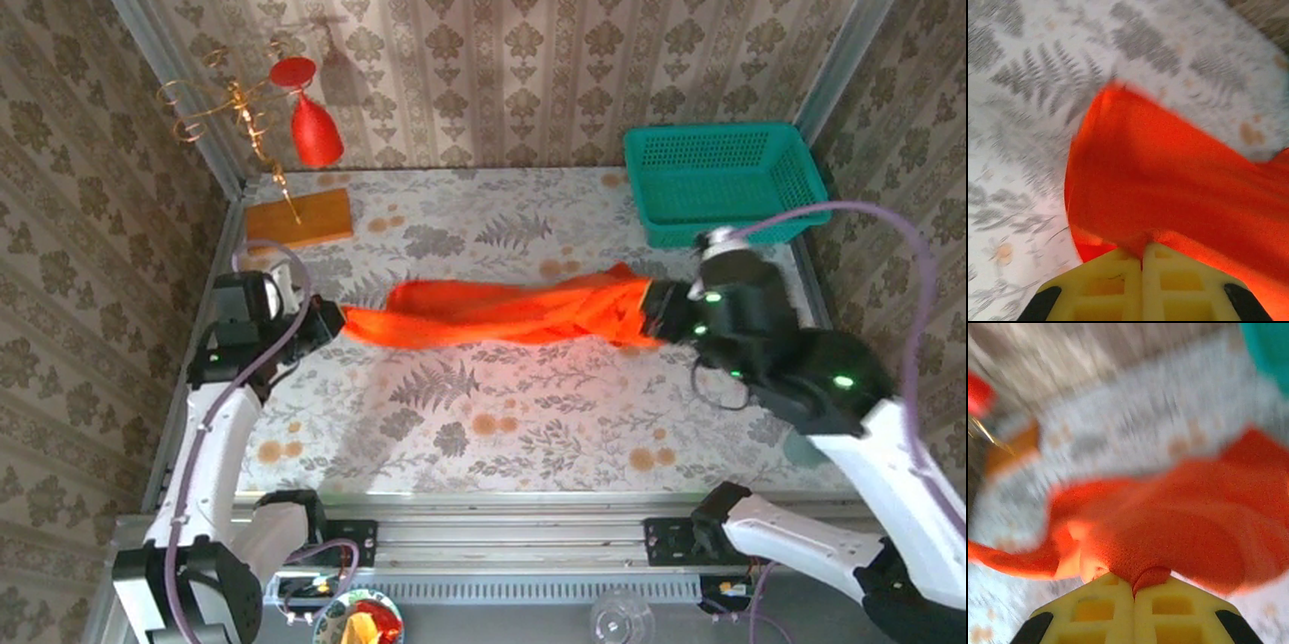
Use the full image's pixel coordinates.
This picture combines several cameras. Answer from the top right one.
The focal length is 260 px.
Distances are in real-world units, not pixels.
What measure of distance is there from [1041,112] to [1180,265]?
0.234 m

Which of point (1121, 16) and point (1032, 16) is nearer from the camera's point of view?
point (1032, 16)

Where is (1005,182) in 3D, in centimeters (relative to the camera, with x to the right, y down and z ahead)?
(-11.1, 1.9, 23.7)

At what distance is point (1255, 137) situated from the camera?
0.475 m

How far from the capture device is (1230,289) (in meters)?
0.060

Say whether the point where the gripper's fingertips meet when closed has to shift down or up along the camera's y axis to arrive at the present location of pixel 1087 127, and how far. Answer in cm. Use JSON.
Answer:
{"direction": "up", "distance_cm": 7.1}

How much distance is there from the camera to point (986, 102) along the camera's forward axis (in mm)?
242

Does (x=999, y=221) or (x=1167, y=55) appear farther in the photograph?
(x=1167, y=55)

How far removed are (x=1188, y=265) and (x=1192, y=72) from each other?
0.391m

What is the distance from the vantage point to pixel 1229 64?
1.568 ft

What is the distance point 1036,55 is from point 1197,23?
1.008 feet

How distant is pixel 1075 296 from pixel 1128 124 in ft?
0.848

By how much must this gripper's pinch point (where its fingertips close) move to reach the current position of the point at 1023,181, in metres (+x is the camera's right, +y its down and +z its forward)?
(-0.102, -0.016, 0.152)

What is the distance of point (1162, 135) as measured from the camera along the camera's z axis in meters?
0.322

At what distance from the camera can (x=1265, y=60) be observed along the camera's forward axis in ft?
1.850

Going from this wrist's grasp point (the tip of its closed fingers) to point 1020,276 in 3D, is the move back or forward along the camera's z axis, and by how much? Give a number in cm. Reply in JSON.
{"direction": "forward", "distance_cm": 13.4}

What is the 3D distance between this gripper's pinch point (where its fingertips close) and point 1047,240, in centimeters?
17.7

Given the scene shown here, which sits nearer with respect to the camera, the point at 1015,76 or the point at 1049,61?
the point at 1015,76

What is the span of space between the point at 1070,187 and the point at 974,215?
0.275 ft

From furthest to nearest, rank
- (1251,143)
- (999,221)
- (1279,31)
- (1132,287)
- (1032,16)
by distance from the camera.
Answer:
1. (1279,31)
2. (1251,143)
3. (1032,16)
4. (999,221)
5. (1132,287)

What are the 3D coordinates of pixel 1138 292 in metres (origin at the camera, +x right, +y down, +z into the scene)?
(0.002, 0.031, 0.061)

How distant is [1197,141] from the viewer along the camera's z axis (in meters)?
0.344

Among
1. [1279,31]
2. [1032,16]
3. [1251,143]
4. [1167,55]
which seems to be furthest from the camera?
[1279,31]

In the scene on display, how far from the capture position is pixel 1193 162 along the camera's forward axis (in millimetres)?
320

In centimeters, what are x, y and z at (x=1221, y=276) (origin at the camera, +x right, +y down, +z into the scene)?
(2.4, 3.0, 6.6)

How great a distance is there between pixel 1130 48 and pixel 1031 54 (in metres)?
0.135

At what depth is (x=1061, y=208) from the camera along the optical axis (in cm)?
25.9
